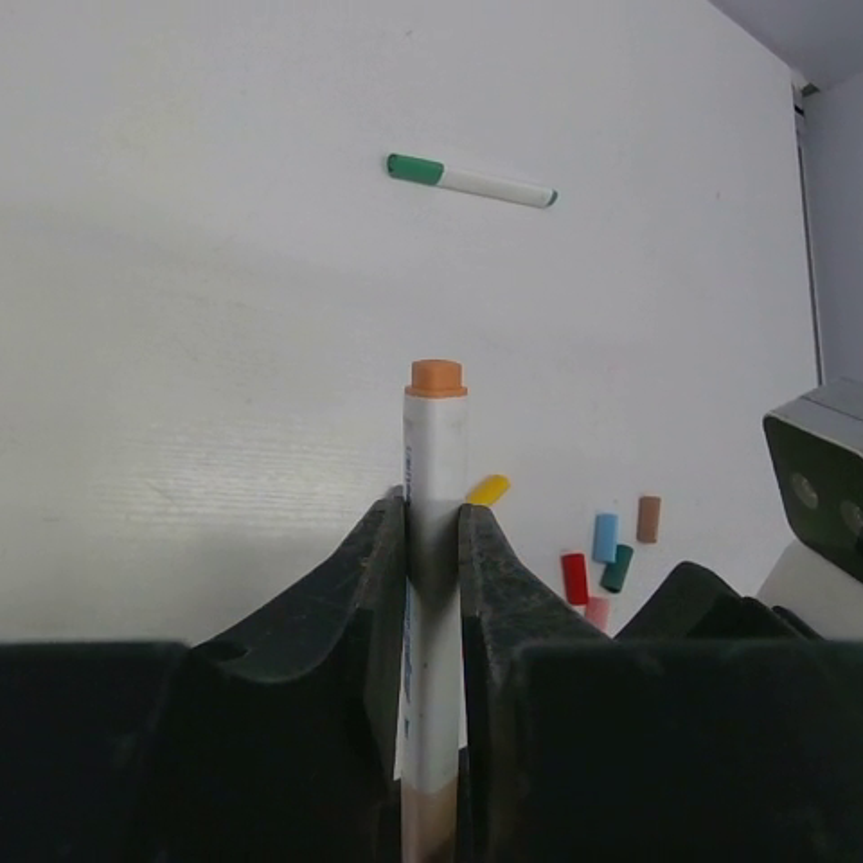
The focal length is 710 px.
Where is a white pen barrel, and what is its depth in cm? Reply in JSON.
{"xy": [435, 450], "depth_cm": 14.4}
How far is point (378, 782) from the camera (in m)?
0.09
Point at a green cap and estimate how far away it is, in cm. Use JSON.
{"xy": [416, 169], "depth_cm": 38.6}
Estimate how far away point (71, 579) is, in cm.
26.5
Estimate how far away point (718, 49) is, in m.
0.62
